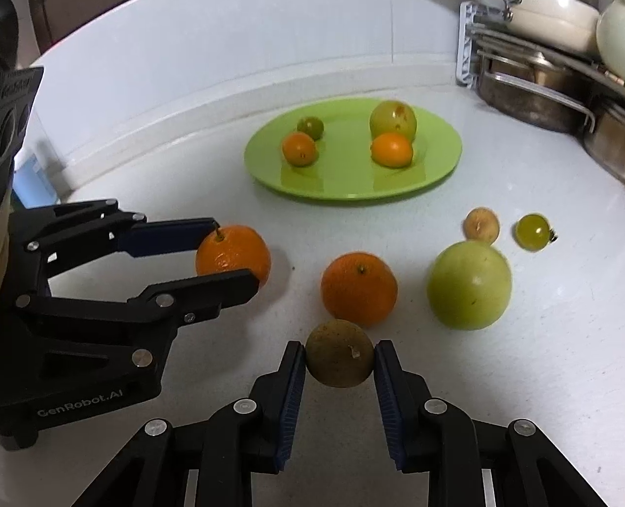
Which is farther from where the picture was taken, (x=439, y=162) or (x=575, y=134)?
(x=575, y=134)

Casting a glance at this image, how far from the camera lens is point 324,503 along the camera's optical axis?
0.345 ft

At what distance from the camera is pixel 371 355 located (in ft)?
0.359

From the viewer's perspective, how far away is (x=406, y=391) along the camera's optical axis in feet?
0.265

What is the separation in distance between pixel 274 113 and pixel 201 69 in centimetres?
13.4

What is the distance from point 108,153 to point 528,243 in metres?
0.547

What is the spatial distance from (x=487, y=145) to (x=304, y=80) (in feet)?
0.906

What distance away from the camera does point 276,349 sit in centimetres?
16.6

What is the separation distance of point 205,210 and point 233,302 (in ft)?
0.532

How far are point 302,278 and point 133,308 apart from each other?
0.394 feet

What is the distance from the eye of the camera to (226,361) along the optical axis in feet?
0.541

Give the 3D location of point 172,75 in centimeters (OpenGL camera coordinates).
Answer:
(-20.9, 25.9, -35.4)

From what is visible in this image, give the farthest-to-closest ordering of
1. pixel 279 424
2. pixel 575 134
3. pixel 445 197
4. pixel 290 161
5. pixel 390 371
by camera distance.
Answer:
pixel 575 134, pixel 290 161, pixel 445 197, pixel 390 371, pixel 279 424

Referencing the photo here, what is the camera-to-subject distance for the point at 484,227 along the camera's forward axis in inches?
7.07

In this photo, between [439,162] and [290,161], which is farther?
[290,161]

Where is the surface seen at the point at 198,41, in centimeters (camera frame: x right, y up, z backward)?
(-16.7, 29.9, -32.9)

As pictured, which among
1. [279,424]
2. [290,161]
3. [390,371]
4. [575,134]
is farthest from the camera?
[575,134]

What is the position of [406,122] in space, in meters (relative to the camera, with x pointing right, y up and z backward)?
(0.086, 0.126, -0.258)

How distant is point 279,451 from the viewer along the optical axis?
0.065m

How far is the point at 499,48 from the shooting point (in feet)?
0.937

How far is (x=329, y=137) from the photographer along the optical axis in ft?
1.047

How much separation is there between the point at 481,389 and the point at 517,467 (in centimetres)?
9.7

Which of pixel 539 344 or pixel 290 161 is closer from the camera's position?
pixel 539 344
